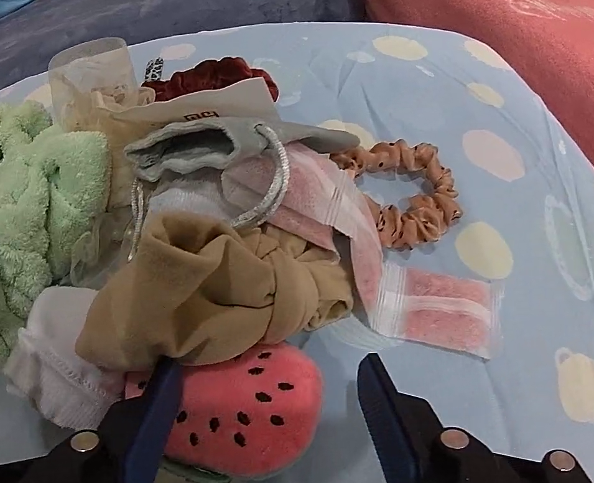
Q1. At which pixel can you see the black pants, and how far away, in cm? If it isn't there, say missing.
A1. missing

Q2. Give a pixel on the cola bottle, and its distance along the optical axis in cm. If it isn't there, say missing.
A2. missing

